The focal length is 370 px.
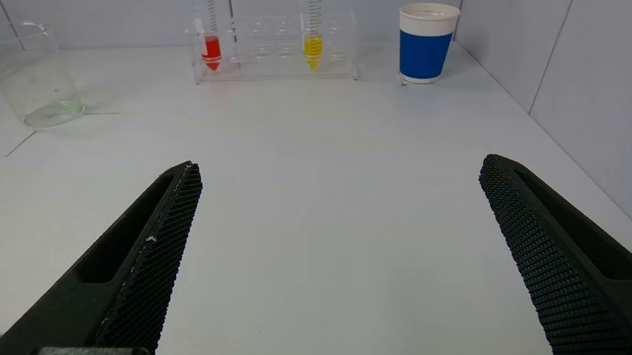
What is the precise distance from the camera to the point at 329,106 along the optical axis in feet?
1.52

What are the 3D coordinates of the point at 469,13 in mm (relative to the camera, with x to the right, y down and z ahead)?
(251, -269, 613)

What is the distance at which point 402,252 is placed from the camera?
0.27 meters

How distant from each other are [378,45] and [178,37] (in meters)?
0.36

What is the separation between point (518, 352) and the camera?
21.0cm

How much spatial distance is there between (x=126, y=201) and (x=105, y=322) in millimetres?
286

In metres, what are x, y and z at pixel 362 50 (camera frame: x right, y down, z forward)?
(0.077, -0.212, 0.625)

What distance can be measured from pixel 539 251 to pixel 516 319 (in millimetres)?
166

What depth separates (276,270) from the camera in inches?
10.28

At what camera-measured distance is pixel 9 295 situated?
9.72 inches

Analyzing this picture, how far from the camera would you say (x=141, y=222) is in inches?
3.80

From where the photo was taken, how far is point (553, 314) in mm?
86

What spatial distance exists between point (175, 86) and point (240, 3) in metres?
0.22

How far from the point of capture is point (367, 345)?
21.5cm

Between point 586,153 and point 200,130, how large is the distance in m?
0.39

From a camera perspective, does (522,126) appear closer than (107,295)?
No

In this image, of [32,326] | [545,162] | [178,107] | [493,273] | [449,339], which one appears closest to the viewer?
[32,326]

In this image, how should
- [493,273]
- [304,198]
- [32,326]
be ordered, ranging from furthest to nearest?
1. [304,198]
2. [493,273]
3. [32,326]

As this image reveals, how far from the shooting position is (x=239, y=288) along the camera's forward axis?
0.25m

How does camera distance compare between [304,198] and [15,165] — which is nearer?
[304,198]

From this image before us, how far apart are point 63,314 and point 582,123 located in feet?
1.37

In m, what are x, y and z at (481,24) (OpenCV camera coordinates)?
(0.251, -0.232, 0.568)

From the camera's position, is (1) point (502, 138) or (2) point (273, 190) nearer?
(2) point (273, 190)
